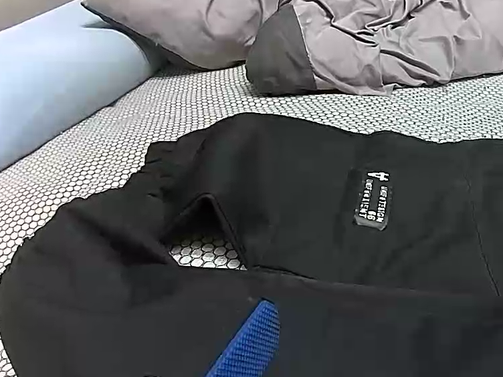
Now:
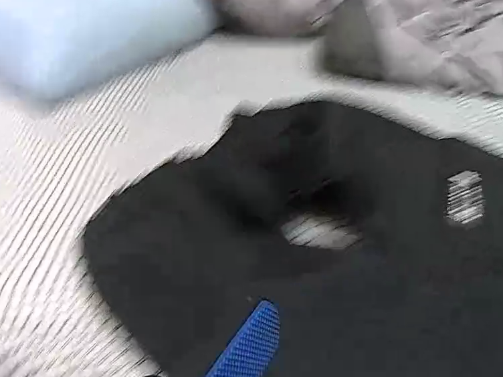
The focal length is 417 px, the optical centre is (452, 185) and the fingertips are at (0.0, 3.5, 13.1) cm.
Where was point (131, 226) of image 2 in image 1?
[26, 274]
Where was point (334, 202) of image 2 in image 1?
[215, 222]
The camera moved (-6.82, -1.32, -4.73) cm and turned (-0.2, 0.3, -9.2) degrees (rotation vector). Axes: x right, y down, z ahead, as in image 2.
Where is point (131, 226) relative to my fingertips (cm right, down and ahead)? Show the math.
Same point in image 1: (26, 274)
Lens distortion: too large to triangulate
Depth by eye ≈ 18.6 cm
Right of the camera ≈ -18.5 cm
Down from the camera ≈ 2.4 cm
From the fingertips = (right, down, depth) − fingertips = (-18.5, 2.4, 18.6) − (0.0, 3.5, 13.1) = (-18.5, -1.1, 5.5) cm
Between the fingers? no
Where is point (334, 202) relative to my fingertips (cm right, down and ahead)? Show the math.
Same point in image 1: (215, 222)
Lens distortion: too large to triangulate
Depth by eye ≈ 28.9 cm
Right of the camera ≈ -8.4 cm
Down from the camera ≈ 1.2 cm
From the fingertips = (right, down, depth) − fingertips = (-8.4, 1.2, 28.9) − (0.0, 3.5, 13.1) = (-8.4, -2.3, 15.8) cm
Between the fingers? no
